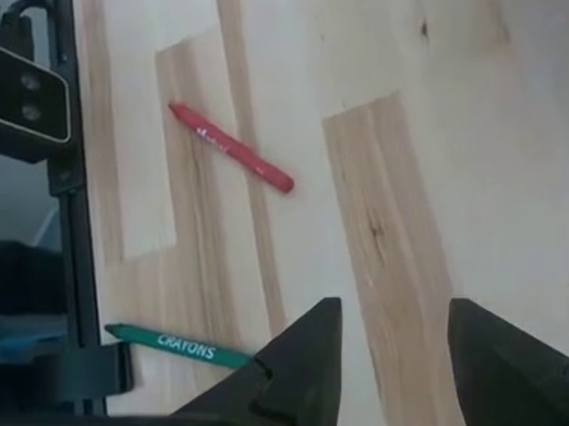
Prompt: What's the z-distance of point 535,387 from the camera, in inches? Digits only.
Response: 2.4

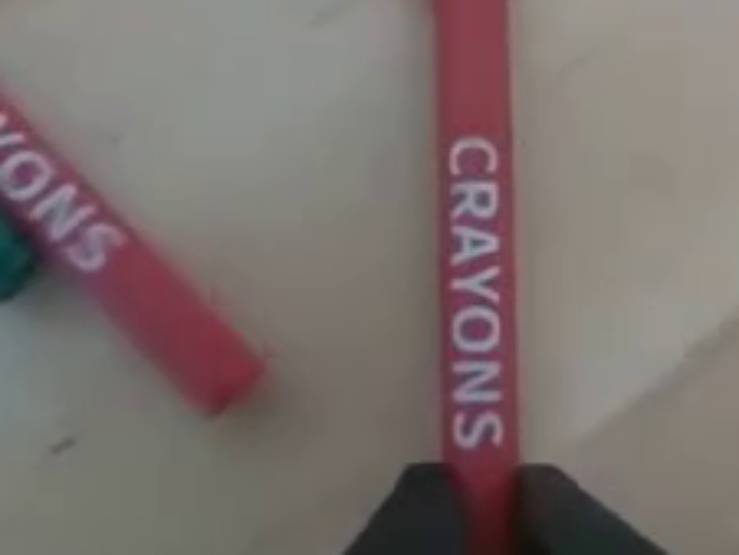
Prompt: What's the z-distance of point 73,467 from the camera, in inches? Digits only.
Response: 4.0

